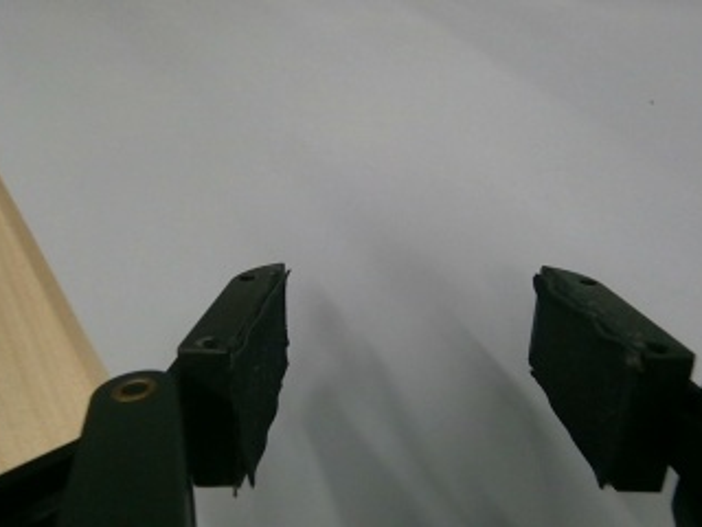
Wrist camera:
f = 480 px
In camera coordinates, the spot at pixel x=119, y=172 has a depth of 7 inches.
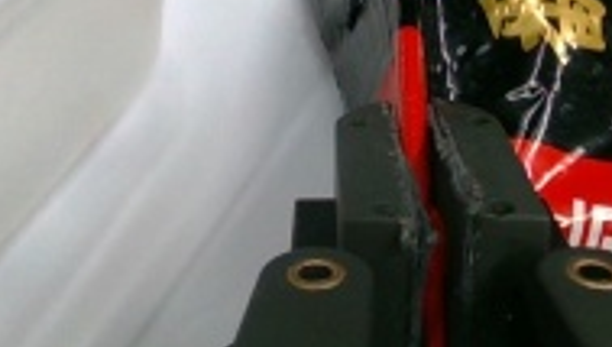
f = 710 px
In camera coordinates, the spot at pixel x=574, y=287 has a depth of 3 inches.
